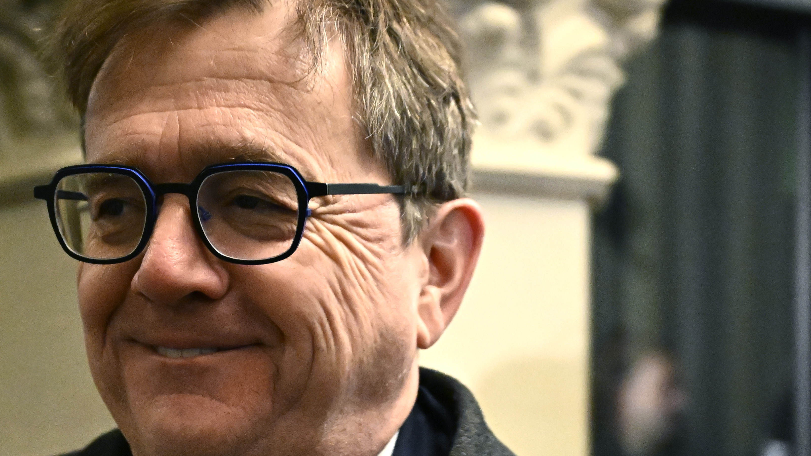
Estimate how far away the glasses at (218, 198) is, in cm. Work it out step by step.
Opposite edges: (34, 194), (411, 194)
True size ≈ 17.8 cm
Size in pixels = 411 - 34 = 377 px
Focal length ≈ 2110 px
Depth = focal length × true size / size in pixels = 2110 × 17.8 / 377 = 99.6 cm
